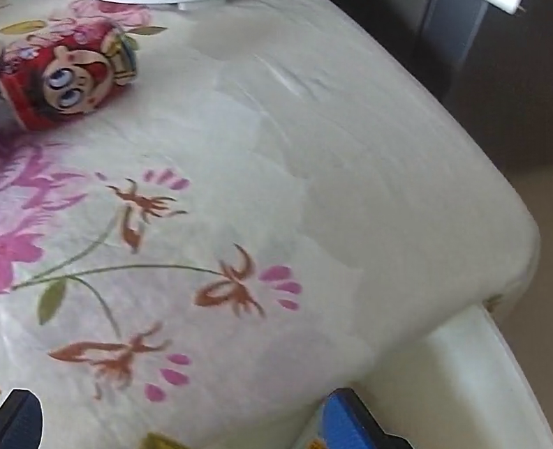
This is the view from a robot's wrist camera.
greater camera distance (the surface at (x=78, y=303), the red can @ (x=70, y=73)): the red can @ (x=70, y=73)
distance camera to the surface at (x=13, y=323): 18.1 cm
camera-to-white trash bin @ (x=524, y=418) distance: 24.6 cm
